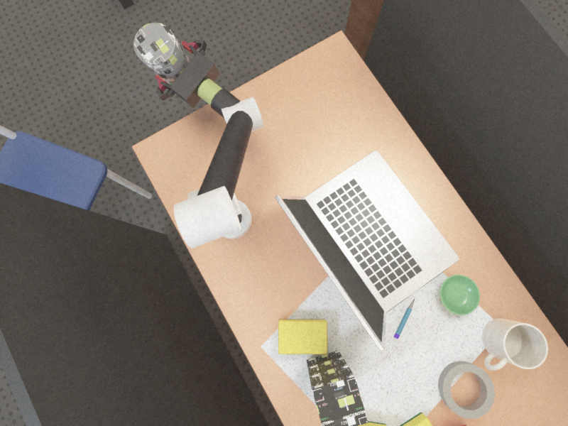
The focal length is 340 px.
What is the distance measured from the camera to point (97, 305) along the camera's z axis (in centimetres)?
81.5

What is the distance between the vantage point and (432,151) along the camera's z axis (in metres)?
1.08

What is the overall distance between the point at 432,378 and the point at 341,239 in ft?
1.18

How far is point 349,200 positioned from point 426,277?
0.803 ft

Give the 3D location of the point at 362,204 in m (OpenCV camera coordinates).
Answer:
(0.185, -0.019, 0.802)

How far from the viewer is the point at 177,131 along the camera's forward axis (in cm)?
85.7

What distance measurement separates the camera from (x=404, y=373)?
748 millimetres

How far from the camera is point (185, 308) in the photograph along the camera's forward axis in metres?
1.38

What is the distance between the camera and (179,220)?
0.46 metres

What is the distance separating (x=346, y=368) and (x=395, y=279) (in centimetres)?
24.8

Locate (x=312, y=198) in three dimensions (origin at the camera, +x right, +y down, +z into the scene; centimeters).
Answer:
(6.8, -3.5, 80.8)

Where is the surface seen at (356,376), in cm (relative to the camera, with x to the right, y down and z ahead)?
(16.0, 36.0, 74.8)

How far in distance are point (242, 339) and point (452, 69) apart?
807mm

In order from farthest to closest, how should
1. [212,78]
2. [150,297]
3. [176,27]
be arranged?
[176,27] > [150,297] > [212,78]

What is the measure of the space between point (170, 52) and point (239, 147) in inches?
10.79

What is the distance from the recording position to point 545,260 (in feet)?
2.89

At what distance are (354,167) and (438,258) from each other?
28.6 centimetres

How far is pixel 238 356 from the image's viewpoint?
1.60 m

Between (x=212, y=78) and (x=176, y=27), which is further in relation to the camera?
(x=176, y=27)

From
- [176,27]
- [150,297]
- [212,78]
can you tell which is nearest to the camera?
[212,78]

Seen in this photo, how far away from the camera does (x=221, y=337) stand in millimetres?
1618

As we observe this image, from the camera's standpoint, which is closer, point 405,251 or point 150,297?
point 405,251

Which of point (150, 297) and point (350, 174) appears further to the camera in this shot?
point (150, 297)
